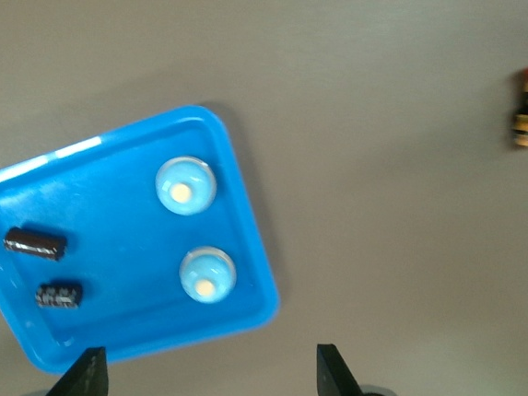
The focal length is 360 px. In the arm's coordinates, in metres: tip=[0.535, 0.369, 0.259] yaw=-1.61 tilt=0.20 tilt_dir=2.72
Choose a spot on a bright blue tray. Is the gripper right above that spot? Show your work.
Bright blue tray: at (87, 192)
Going straight down, the gripper lands at: (239, 214)
Gap right in the picture: about -0.178 m
Gap up in the picture: about 0.016 m
Picture right, in the arm's axes = (cos(yaw), sin(yaw)) = (cos(-1.61), sin(-1.61)) = (-0.039, -0.999)
Picture up, in the arm's axes = (-sin(yaw), cos(yaw)) = (0.999, -0.039)
Move = gap right * picture right + gap up * picture up = -0.178 * (-0.039, -0.999) + 0.016 * (0.999, -0.039) = (0.023, 0.177) m
Target = tip + move = (0.535, 0.369) + (0.023, 0.177) = (0.558, 0.546) m
Distance to move = sqrt(0.023^2 + 0.177^2) = 0.178 m
Lined up (within 0.02 m)? 0.178 >= 0.02, so no
